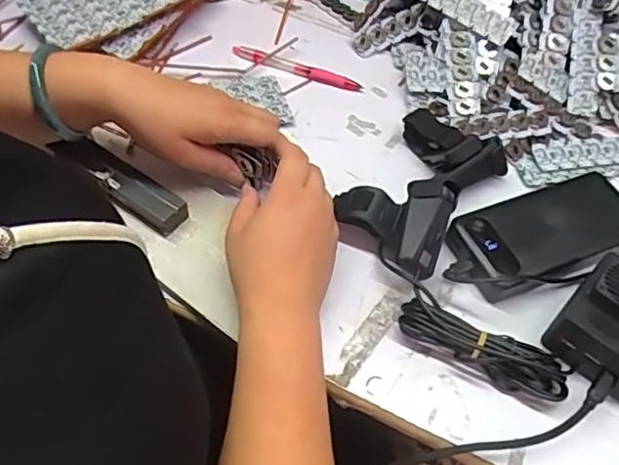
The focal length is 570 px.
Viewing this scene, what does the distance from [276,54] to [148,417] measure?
444 millimetres

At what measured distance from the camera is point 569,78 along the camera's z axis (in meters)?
0.560

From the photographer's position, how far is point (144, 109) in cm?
41.6

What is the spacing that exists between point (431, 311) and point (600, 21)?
14.82 inches

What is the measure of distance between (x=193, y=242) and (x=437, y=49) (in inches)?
13.01

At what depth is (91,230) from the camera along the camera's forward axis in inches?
11.90

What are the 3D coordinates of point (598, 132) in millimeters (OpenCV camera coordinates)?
(282, -98, 557)

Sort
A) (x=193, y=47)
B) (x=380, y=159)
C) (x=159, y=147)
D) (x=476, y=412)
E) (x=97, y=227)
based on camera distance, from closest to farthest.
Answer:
(x=97, y=227)
(x=476, y=412)
(x=159, y=147)
(x=380, y=159)
(x=193, y=47)

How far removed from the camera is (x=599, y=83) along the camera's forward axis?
1.854ft

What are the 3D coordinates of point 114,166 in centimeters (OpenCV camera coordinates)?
(-16.0, -5.4, 46.8)

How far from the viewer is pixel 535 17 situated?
57.9cm

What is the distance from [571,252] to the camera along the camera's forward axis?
1.477ft

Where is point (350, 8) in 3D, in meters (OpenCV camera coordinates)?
(0.047, -0.260, 0.663)

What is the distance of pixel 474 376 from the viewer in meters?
0.405

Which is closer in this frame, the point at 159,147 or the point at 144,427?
the point at 144,427

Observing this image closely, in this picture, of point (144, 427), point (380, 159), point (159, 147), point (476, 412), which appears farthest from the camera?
point (380, 159)

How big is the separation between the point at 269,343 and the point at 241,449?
0.063 m

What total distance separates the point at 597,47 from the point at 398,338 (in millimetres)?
370

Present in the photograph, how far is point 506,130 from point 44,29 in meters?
0.463

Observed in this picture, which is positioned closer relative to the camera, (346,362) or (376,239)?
(346,362)

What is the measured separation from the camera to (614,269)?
0.402 m

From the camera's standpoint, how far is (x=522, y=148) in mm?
538

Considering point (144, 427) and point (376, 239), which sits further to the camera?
point (376, 239)
